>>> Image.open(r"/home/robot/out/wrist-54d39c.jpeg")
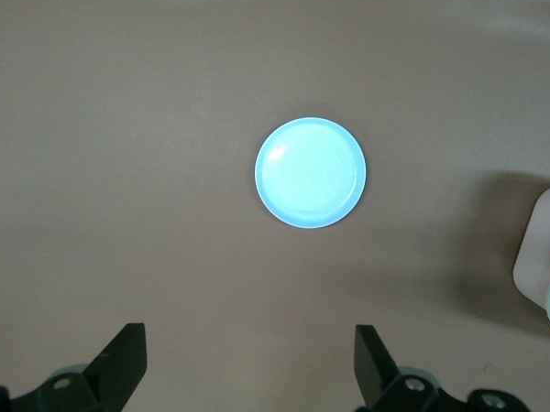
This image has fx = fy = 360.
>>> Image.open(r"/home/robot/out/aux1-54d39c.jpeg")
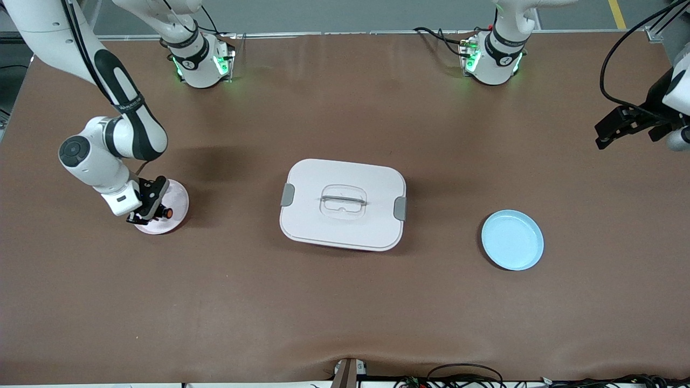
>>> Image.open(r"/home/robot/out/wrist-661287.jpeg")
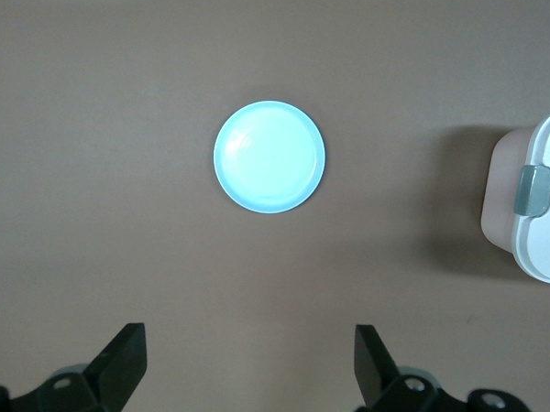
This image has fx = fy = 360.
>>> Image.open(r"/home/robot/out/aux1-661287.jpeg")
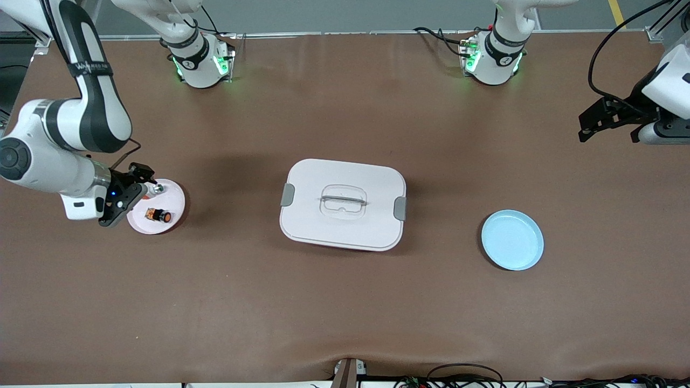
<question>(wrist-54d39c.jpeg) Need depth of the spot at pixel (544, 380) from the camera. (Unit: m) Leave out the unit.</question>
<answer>0.609</answer>
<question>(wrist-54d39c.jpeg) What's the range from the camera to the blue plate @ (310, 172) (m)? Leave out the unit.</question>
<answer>0.610</answer>
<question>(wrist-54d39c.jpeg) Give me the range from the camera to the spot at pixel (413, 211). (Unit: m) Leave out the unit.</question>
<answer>0.606</answer>
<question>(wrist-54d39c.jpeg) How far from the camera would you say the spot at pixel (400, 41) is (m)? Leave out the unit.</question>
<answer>0.585</answer>
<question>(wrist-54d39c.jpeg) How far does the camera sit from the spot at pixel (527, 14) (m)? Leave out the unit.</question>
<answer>0.565</answer>
